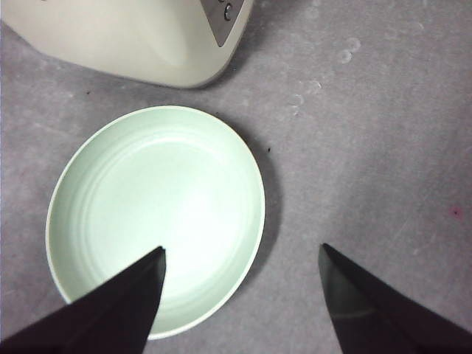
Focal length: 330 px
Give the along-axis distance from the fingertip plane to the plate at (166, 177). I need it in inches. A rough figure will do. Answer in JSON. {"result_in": 8}
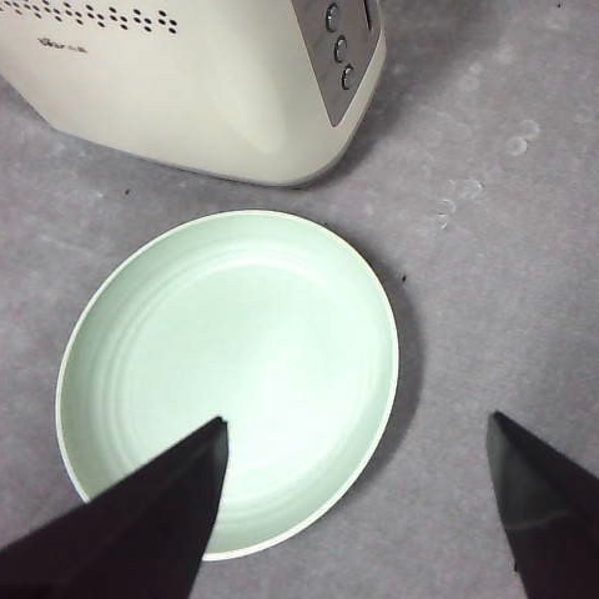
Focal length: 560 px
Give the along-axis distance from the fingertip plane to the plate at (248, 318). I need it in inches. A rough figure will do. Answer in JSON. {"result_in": 9}
